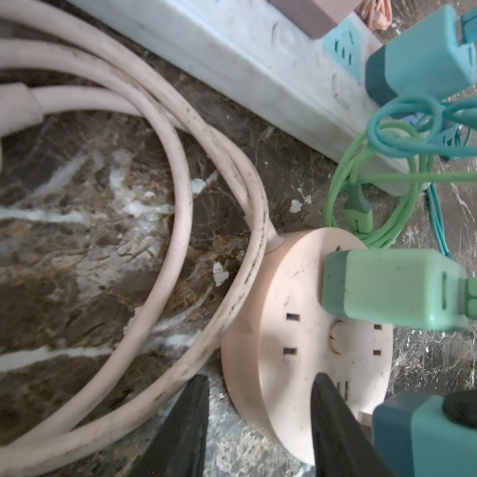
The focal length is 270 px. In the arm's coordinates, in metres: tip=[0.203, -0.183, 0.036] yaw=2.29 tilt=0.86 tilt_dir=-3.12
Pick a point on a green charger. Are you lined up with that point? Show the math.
Green charger: at (401, 287)
Spot straight below the gripper: (241, 385)
Gap right in the image ~ 0.037 m
Gap up in the image ~ 0.034 m
Image right, in the arm's axes = (cos(yaw), sin(yaw)) = (cos(2.29), sin(2.29)) = (-0.659, 0.752)
Image up, in the arm's axes = (-sin(yaw), cos(yaw)) = (-0.752, -0.659)
Move = gap right * image right + gap up * image up = 0.037 * (-0.659, 0.752) + 0.034 * (-0.752, -0.659) = (-0.050, 0.005) m
Target = tip + move = (0.203, -0.183) + (-0.050, 0.005) = (0.153, -0.178) m
Length of the move = sqrt((-0.050)**2 + 0.005**2) = 0.050 m
Lined up (within 0.02 m)? 0.050 >= 0.02, so no
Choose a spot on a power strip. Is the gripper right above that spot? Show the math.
Power strip: at (234, 43)
Spot straight below the gripper: (241, 385)
Gap right in the image ~ -0.010 m
Gap up in the image ~ 0.123 m
Image right, in the arm's axes = (cos(yaw), sin(yaw)) = (cos(2.29), sin(2.29)) = (-0.659, 0.752)
Image up, in the arm's axes = (-sin(yaw), cos(yaw)) = (-0.752, -0.659)
Move = gap right * image right + gap up * image up = -0.010 * (-0.659, 0.752) + 0.123 * (-0.752, -0.659) = (-0.086, -0.089) m
Target = tip + move = (0.203, -0.183) + (-0.086, -0.089) = (0.117, -0.272) m
Length of the move = sqrt((-0.086)**2 + (-0.089)**2) = 0.124 m
Lined up (within 0.02 m)? 0.124 >= 0.02, so no
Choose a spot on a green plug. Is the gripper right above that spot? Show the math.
Green plug: at (363, 225)
Spot straight below the gripper: (241, 385)
Gap right in the image ~ 0.086 m
Gap up in the image ~ 0.067 m
Image right, in the arm's axes = (cos(yaw), sin(yaw)) = (cos(2.29), sin(2.29)) = (-0.659, 0.752)
Image up, in the arm's axes = (-sin(yaw), cos(yaw)) = (-0.752, -0.659)
Move = gap right * image right + gap up * image up = 0.086 * (-0.659, 0.752) + 0.067 * (-0.752, -0.659) = (-0.107, 0.021) m
Target = tip + move = (0.203, -0.183) + (-0.107, 0.021) = (0.096, -0.162) m
Length of the move = sqrt((-0.107)**2 + 0.021**2) = 0.109 m
Lined up (within 0.02 m)? 0.109 >= 0.02, so no
